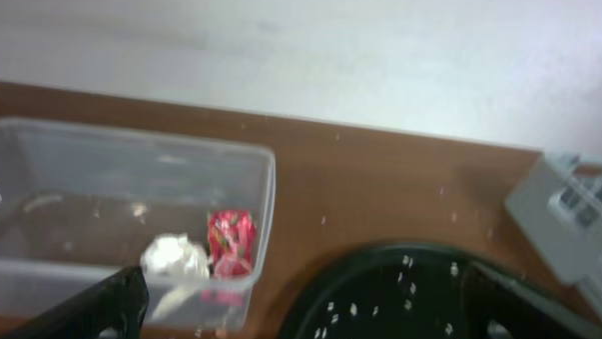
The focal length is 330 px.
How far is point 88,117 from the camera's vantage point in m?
0.568

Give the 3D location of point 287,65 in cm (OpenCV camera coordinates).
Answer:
(-2.6, -19.4, 60.4)

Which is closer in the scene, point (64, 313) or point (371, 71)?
point (64, 313)

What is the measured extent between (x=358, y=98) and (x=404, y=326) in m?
0.431

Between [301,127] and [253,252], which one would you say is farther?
[301,127]

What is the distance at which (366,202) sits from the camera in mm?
491

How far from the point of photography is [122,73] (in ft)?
2.028

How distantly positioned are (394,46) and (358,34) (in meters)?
0.070

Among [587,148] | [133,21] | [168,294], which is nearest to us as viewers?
[168,294]

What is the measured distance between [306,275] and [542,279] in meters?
0.312

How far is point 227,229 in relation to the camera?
0.394 meters

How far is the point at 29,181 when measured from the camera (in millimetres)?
409

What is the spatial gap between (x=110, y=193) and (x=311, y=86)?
1.275 feet

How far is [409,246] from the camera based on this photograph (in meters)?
0.406

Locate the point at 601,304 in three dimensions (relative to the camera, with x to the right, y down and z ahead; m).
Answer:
(0.352, 0.158, 0.372)

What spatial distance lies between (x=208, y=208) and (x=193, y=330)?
0.526 feet

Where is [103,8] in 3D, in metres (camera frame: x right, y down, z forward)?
(-0.337, -0.274, 0.550)

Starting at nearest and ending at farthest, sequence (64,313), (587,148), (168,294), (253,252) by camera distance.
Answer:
(64,313) → (168,294) → (253,252) → (587,148)

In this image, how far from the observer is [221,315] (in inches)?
11.12

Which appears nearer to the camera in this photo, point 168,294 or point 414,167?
point 168,294

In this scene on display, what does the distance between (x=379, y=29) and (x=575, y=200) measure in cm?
39.2

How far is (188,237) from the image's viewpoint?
39.1 cm

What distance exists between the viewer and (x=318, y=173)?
0.532 meters
